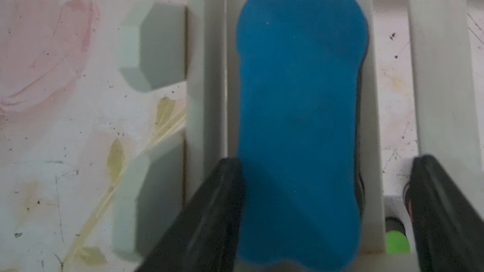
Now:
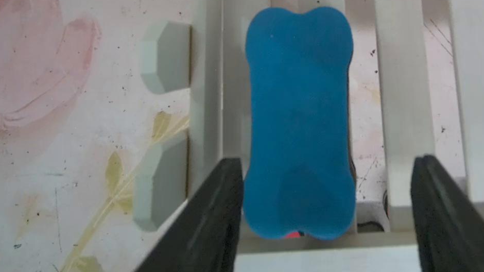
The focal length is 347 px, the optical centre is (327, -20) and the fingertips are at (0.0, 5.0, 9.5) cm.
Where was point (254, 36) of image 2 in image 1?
[245, 24]
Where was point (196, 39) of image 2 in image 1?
[193, 24]
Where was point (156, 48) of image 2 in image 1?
[139, 35]
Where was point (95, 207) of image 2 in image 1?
[97, 196]
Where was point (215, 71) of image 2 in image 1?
[217, 60]
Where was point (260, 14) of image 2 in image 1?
out of view
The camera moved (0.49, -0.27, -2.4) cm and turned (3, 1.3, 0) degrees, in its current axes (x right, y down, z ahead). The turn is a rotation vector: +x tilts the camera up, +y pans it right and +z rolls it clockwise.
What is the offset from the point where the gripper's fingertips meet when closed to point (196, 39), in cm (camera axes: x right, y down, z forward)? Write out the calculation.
Same point in image 1: (193, 24)
Lens distortion: small, but non-square pixels can throw off triangulation
Depth ≈ 12.5 cm
Right of the camera = (x − centre x) × depth / focal length = (196 − 327) × 12.5 / 347 = -4.7 cm
Down from the camera = (y − centre y) × depth / focal length = (39 − (-20)) × 12.5 / 347 = 2.1 cm
From the fingertips = (right, down, depth) − fingertips = (-4.7, 2.1, 12.5) − (0.0, 5.0, 9.5) = (-4.7, -2.9, 3.0) cm
Is that point where the fingertips would close? no
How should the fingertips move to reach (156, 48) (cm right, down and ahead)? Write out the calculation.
Same point in image 1: (139, 35)
Lens distortion: small
Corrected for the turn = (139, 35) rotated by (-3, -1.3, 0) degrees = (127, 55)
Shift in x = 127 − 156 = -29 px
Pixels from centre = 127 − 327 = -200 px
Depth = (focal length × move right − pixels from centre × move ahead) / shift = (347 × 0.49 − (-200) × (-2.4)) / (-29) = (170.03 − 480) / (-29) = -309.97 / (-29) = 10.7 cm
Right of the camera = (x − centre x) × depth / focal length = (156 − 327) × 10.7 / 347 = -5.3 cm
Down from the camera = (y − centre y) × depth / focal length = (48 − (-20)) × 10.7 / 347 = 2.1 cm
From the fingertips = (right, down, depth) − fingertips = (-5.3, 2.1, 10.7) − (0.0, 5.0, 9.5) = (-5.3, -2.9, 1.2) cm
Is that point where the fingertips would close? no
